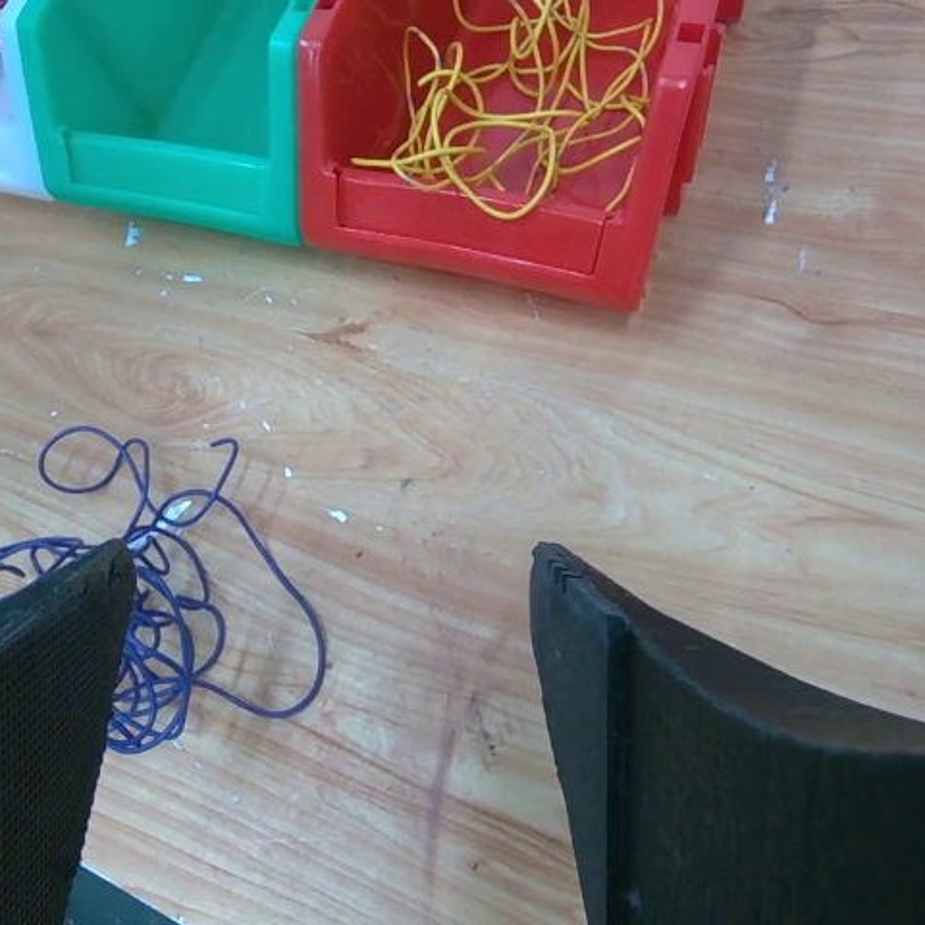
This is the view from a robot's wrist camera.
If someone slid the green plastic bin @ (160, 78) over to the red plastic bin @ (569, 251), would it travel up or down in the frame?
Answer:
down
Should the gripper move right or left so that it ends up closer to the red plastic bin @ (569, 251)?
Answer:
right
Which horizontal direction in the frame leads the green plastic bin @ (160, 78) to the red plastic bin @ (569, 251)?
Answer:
right
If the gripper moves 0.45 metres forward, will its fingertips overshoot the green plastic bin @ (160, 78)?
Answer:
yes
